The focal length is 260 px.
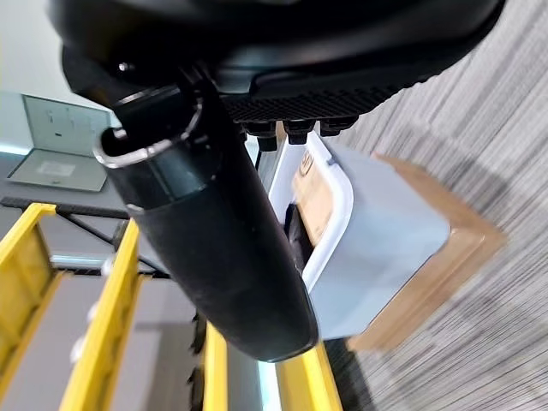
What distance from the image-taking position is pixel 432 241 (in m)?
0.485

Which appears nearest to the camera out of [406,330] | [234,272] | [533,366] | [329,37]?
[329,37]

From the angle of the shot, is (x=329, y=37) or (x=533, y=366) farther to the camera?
(x=533, y=366)

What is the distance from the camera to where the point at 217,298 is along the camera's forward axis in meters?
0.073

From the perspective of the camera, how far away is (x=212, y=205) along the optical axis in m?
0.059

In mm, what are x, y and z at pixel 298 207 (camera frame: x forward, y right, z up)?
(677, 66, 17)

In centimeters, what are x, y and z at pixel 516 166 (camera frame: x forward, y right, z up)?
(50.5, 47.8, 9.3)

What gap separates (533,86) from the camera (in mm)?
483

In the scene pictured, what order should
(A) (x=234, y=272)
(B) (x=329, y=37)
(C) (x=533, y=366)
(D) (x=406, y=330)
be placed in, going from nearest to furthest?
(B) (x=329, y=37) → (A) (x=234, y=272) → (C) (x=533, y=366) → (D) (x=406, y=330)

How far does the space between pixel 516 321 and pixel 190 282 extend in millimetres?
681

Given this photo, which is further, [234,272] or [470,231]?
[470,231]

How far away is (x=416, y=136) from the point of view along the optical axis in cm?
71.4

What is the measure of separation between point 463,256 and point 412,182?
18.0 centimetres

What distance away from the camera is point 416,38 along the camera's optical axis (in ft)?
0.147

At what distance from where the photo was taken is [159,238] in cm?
6.2

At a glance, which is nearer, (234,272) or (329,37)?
(329,37)

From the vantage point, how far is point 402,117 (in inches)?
29.78

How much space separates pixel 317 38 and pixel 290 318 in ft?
0.250

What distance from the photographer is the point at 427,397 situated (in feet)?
2.164

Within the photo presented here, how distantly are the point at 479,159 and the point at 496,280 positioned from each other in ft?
0.848

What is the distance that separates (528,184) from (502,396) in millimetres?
429

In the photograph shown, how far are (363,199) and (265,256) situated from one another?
1.157 ft

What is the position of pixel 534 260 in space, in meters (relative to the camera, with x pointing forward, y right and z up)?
(0.473, 0.483, -0.086)
